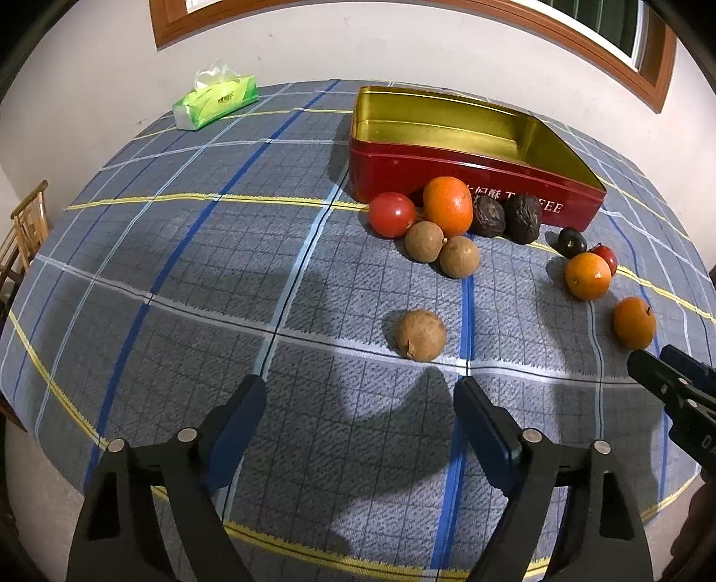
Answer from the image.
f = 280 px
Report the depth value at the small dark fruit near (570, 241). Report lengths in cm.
16.6 centimetres
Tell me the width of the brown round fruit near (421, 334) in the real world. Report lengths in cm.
2.4 centimetres
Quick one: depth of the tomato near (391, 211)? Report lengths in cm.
16.3 centimetres
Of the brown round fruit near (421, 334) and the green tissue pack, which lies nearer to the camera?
The brown round fruit
